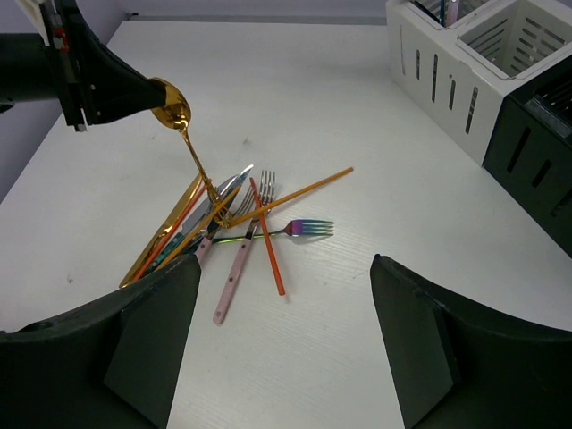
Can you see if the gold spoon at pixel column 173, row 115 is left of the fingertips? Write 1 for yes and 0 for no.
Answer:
1
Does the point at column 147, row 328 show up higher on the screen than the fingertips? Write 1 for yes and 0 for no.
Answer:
0.
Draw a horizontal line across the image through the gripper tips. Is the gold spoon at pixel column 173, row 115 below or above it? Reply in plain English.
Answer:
In the image, the gold spoon at pixel column 173, row 115 is above the gripper tips.
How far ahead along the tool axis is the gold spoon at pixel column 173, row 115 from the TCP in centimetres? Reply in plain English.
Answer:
Approximately 25.9 centimetres.
